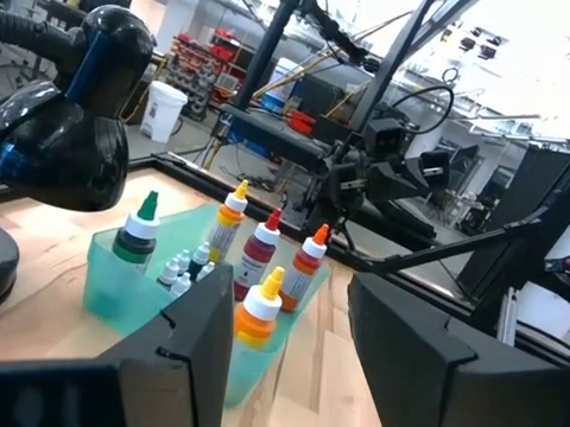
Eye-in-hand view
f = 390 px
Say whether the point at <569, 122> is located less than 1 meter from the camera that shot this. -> no
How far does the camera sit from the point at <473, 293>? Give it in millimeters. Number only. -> 825
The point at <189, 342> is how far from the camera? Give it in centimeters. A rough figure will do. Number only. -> 6
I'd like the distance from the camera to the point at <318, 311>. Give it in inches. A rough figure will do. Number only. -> 21
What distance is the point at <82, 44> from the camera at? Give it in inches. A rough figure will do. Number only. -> 11
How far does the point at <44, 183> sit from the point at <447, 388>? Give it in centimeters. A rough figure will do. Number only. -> 33
